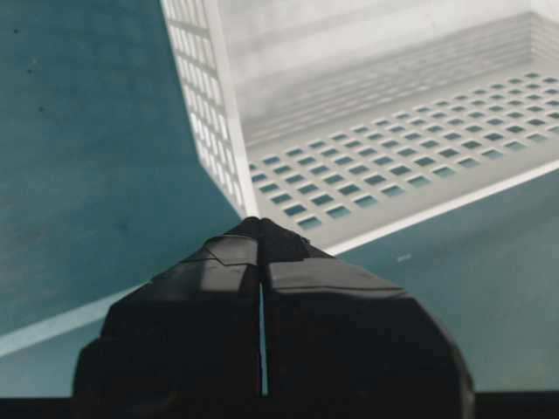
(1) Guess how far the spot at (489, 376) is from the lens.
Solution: 520 millimeters
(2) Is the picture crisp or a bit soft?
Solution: A bit soft and blurry
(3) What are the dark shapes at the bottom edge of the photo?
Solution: The gripper's fingers
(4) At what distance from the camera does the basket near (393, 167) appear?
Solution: 298 millimeters
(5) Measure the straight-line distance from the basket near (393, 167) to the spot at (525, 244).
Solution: 244 millimeters
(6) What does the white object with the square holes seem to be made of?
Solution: Plastic
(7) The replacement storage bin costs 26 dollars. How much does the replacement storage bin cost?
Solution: The replacement storage bin costs 26 dollars.
